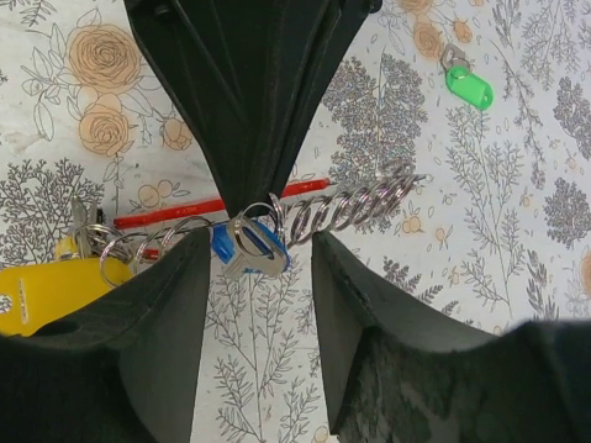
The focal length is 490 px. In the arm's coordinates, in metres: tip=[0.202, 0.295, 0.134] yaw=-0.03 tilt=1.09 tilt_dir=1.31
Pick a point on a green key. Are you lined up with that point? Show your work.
Green key: pixel (464, 83)
Where the gripper would land if lowered straight down: (242, 243)
Offset right in the image: about 0.221 m
Offset up in the image: about 0.129 m
Image right, in the arm's axes = (cos(yaw), sin(yaw)) = (cos(-0.03), sin(-0.03)) = (1.000, -0.030)
Image up, in the arm's axes = (-sin(yaw), cos(yaw)) = (0.030, 1.000)
Move = offset right * image right + offset up * image up = 0.221 * (1.000, -0.030) + 0.129 * (0.030, 1.000) = (0.225, 0.122) m
New position = tip + move = (0.202, 0.295) + (0.225, 0.122) = (0.427, 0.417) m
Distance to move = sqrt(0.225^2 + 0.122^2) = 0.256 m
Lined up (within 0.02 m)? 0.256 >= 0.02, so no
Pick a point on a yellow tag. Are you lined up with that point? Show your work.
Yellow tag: pixel (24, 298)
Where the gripper would land if lowered straight down: (242, 243)
Offset right in the image: about -0.066 m
Offset up in the image: about -0.018 m
Image right, in the arm's axes = (cos(yaw), sin(yaw)) = (cos(-0.03), sin(-0.03)) = (1.000, -0.030)
Image up, in the arm's axes = (-sin(yaw), cos(yaw)) = (0.030, 1.000)
Move = offset right * image right + offset up * image up = -0.066 * (1.000, -0.030) + (-0.018) * (0.030, 1.000) = (-0.067, -0.016) m
New position = tip + move = (0.202, 0.295) + (-0.067, -0.016) = (0.135, 0.279) m
Distance to move = sqrt((-0.067)^2 + (-0.016)^2) = 0.069 m
Lined up (within 0.02 m)? 0.069 >= 0.02, so no
